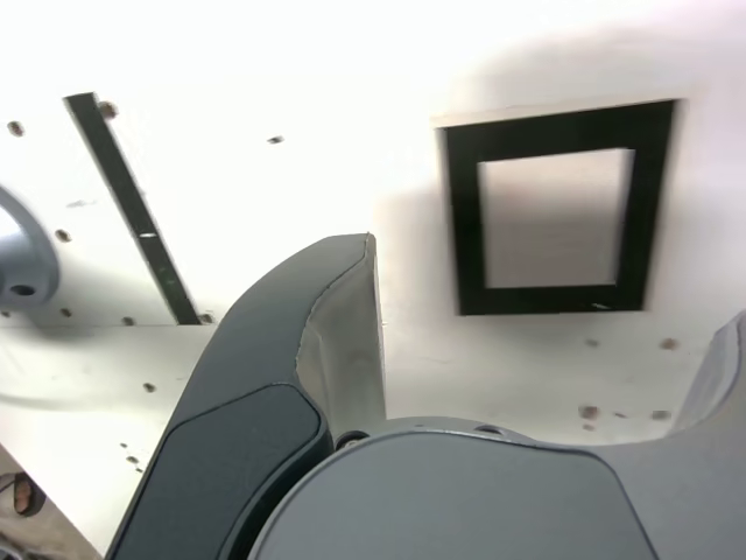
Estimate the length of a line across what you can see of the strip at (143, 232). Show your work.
Physical size ~ 14.8 cm
Opposite edges: (78, 94), (187, 324)
Size in the image = sqrt((187 - 78)**2 + (324 - 94)**2) = 255 px
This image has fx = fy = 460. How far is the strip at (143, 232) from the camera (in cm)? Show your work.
Depth = focal length * physical size / size in the image = 460 * 14.8 / 255 = 26.7 cm
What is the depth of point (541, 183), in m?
0.211
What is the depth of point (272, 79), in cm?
21.0
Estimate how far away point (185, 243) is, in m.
0.271
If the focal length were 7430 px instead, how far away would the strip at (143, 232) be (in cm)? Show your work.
Depth = focal length * physical size / size in the image = 7430 * 14.8 / 255 = 431.2 cm
